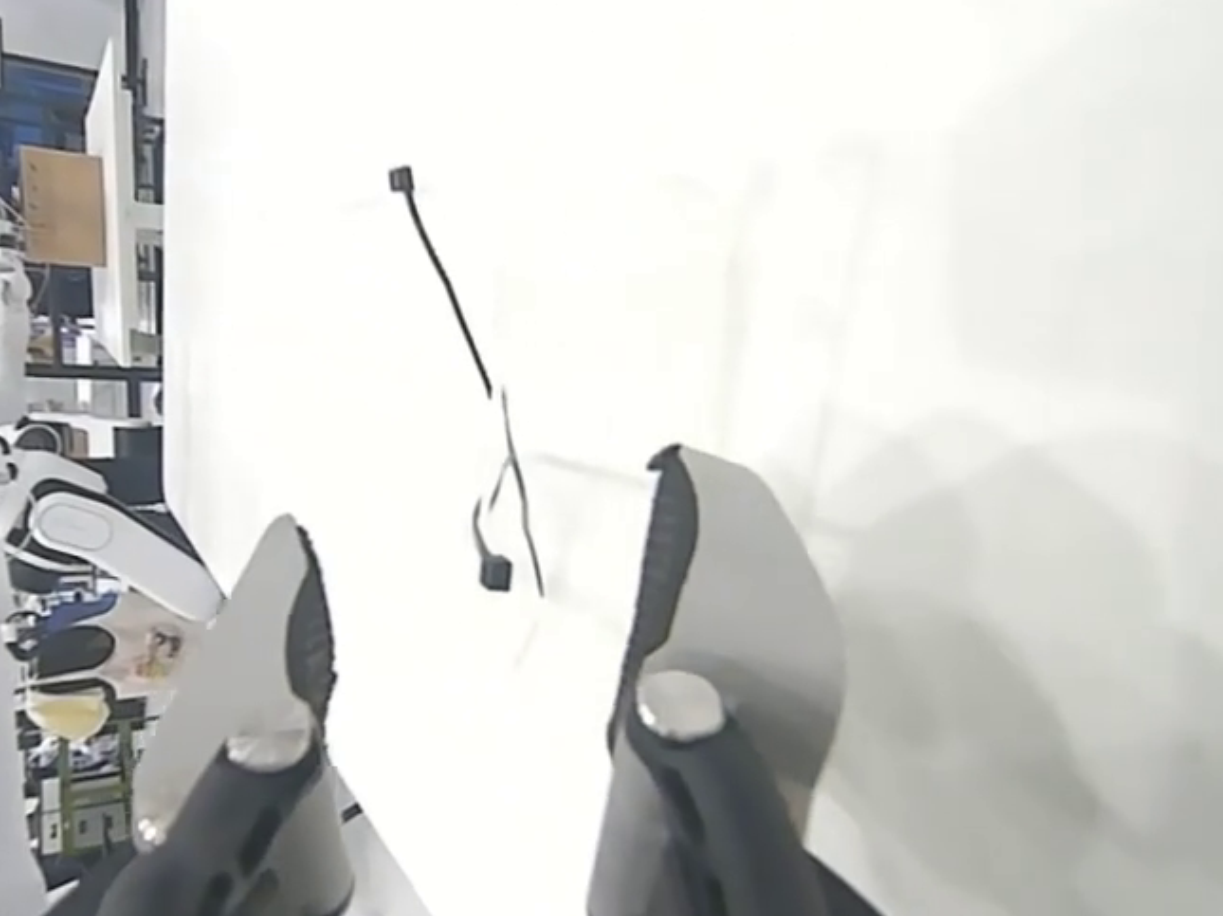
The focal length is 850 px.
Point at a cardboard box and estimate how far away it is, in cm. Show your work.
Location: (57, 184)
Endpoints: (59, 151), (64, 264)
Apparent size = sqrt((64 - 59)^2 + (264 - 151)^2) = 113 px
Actual size ≈ 23.6 cm
Distance from the camera = focal length * actual size / apparent size = 850 * 23.6 / 113 = 177.5 cm
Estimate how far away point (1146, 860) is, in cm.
9.0
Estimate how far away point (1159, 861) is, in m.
0.088
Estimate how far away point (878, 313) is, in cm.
12.0
